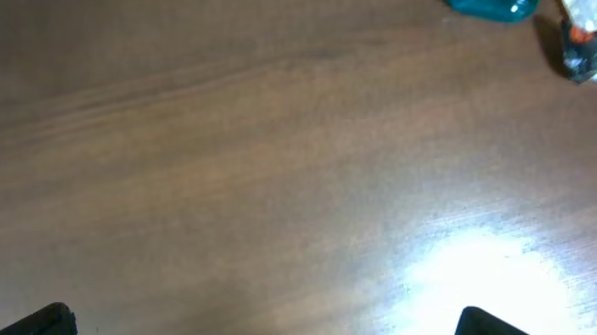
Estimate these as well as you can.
Query: What's the distance from my viewpoint to the spot at pixel (395, 4) in centimetres? Reply in plain English.
Result: The spot at pixel (395, 4) lies at roughly 41.0 cm from the camera.
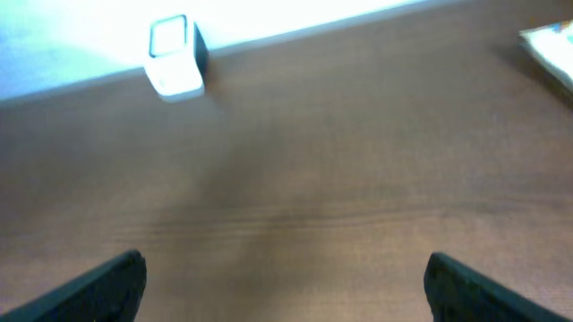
Query: What's the distance from my viewpoint to the spot at pixel (561, 156) in centimetres? Reply in plain English.
Result: The spot at pixel (561, 156) lies at roughly 27.8 cm from the camera.
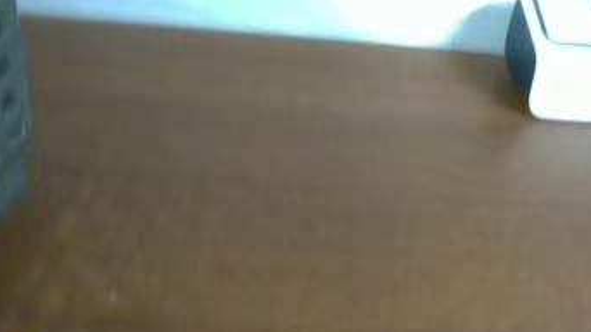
Query: What's the distance from my viewpoint to the spot at pixel (529, 114) in centimetres? Reply in plain English.
Result: The spot at pixel (529, 114) lies at roughly 51.1 cm from the camera.
